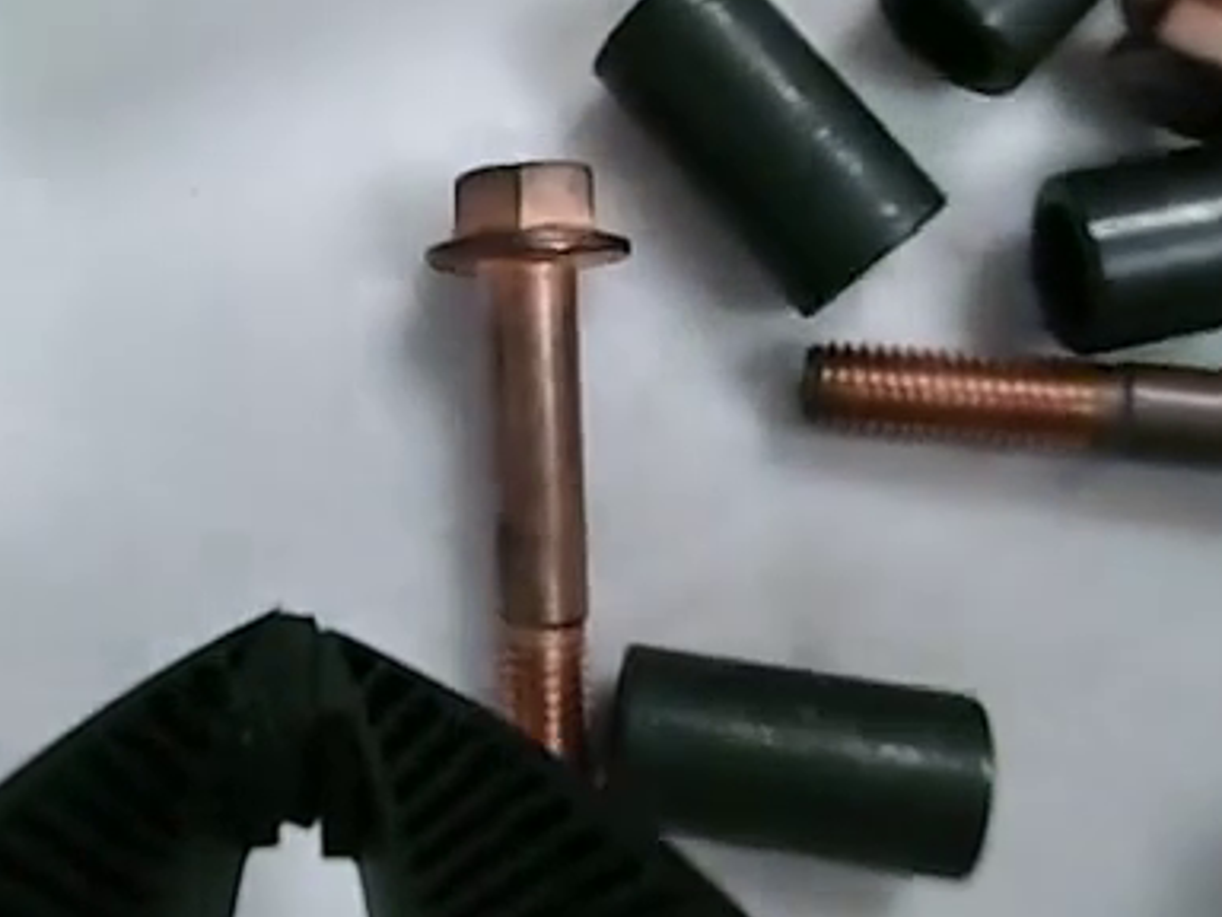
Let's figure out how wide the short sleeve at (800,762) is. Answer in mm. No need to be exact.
18 mm
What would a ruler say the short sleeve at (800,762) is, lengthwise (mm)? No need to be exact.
37 mm
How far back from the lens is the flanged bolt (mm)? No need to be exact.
150 mm
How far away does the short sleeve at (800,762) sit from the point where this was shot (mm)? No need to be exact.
140 mm
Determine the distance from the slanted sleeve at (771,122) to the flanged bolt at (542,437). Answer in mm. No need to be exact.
39 mm
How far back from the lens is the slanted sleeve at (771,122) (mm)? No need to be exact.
143 mm
